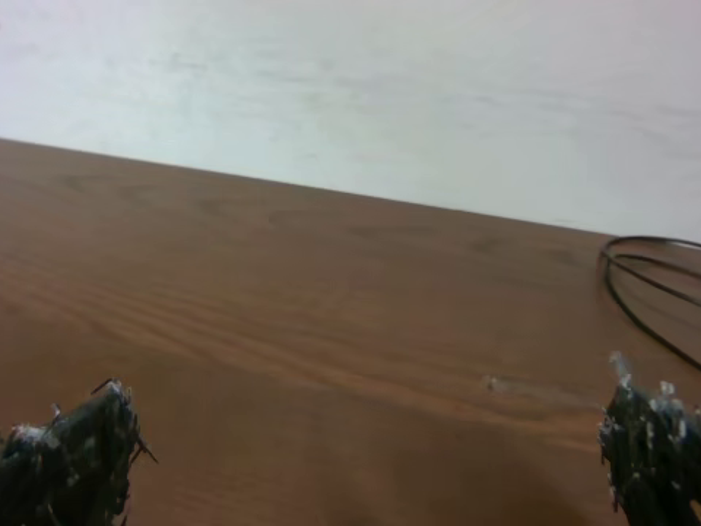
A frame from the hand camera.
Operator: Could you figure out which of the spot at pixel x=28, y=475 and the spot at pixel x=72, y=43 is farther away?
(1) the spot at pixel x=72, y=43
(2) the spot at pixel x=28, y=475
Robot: 1
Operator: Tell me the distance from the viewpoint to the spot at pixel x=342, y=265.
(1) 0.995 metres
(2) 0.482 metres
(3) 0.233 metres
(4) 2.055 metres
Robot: 2
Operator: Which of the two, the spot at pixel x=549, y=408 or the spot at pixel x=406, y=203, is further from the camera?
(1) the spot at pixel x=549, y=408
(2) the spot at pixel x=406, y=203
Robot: 2
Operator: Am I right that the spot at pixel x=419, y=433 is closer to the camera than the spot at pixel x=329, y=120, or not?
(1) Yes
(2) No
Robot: 1
